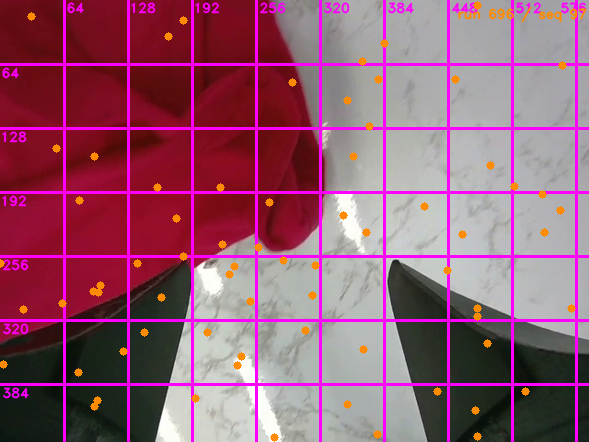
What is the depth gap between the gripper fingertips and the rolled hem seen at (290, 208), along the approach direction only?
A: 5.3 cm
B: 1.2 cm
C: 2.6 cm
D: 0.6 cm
A: 5.3 cm
